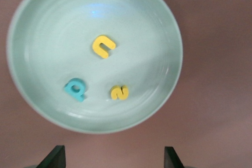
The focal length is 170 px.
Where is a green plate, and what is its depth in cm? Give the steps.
Pixel: (170, 31)
Opposite edges: (7, 58), (182, 58)
Apparent size = 182 − 7 = 175 px
True size ≈ 19.7 cm
Depth = focal length × true size / apparent size = 170 × 19.7 / 175 = 19.1 cm
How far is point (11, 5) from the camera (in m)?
0.179
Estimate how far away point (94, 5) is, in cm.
18.4
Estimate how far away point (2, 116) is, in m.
0.240
